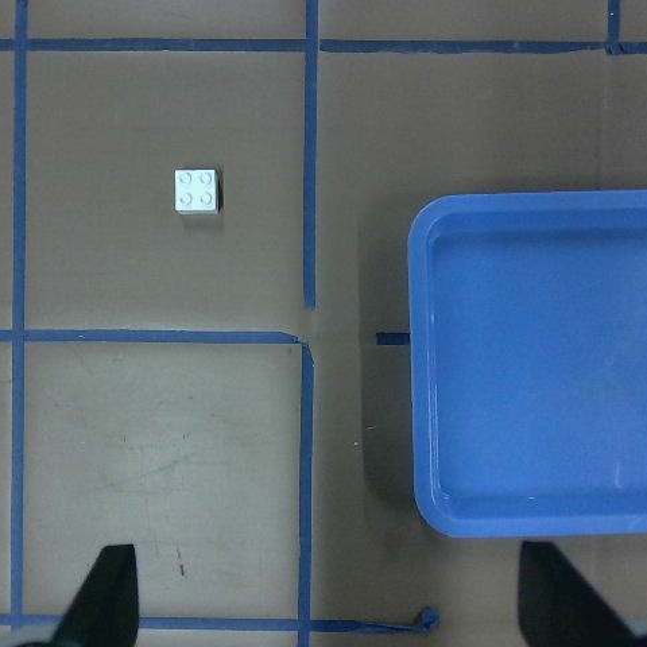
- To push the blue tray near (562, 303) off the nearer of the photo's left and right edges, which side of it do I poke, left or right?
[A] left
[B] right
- [A] left
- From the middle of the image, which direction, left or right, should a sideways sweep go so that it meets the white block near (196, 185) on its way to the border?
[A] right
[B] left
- [B] left
